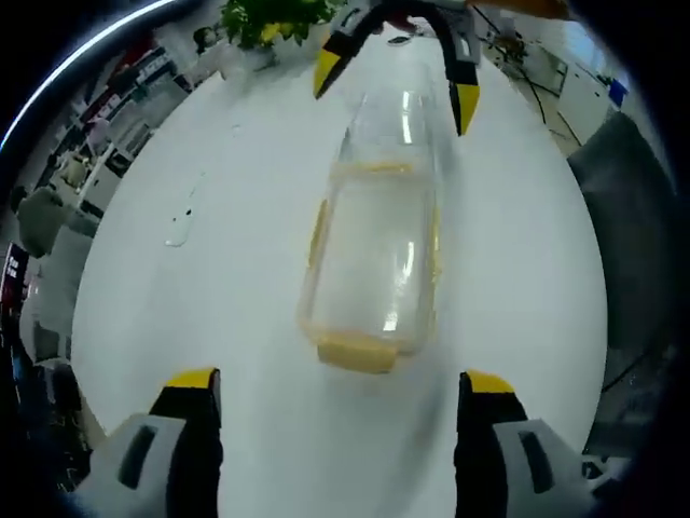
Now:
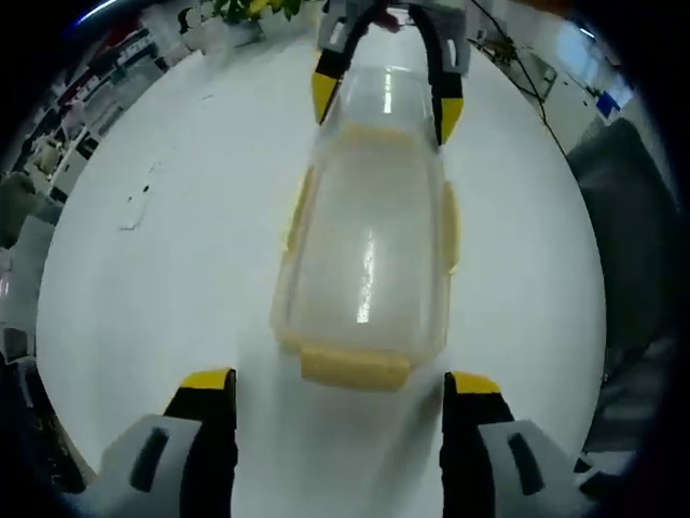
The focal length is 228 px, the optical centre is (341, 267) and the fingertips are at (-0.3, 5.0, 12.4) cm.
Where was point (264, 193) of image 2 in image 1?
[290, 219]
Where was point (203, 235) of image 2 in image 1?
[242, 254]
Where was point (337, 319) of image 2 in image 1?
[348, 318]
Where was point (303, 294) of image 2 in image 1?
[321, 297]
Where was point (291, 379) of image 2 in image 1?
[312, 367]
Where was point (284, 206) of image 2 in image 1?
[305, 232]
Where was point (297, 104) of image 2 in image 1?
[315, 128]
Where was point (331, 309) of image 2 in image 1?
[343, 309]
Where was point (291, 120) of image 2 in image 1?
[312, 144]
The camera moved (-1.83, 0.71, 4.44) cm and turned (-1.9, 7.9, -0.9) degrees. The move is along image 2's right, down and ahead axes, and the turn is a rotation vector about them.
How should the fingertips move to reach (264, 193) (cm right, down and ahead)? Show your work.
In image 1: (290, 219)
Lens distortion: too large to triangulate
Estimated depth ≈ 17.4 cm
Right of the camera ≈ -6.4 cm
Down from the camera ≈ -6.1 cm
Offset = (right, down, depth) - fingertips = (-6.4, -6.1, 17.4) - (-0.3, 5.0, 12.4) = (-6.1, -11.1, 5.0) cm
Would the fingertips close on that exact spot? no
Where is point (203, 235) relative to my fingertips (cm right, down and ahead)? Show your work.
In image 1: (242, 254)
Lens distortion: too large to triangulate
Estimated depth ≈ 16.6 cm
Right of the camera ≈ -11.7 cm
Down from the camera ≈ -2.7 cm
Offset = (right, down, depth) - fingertips = (-11.7, -2.7, 16.6) - (-0.3, 5.0, 12.4) = (-11.4, -7.7, 4.2) cm
Would the fingertips close on that exact spot? no
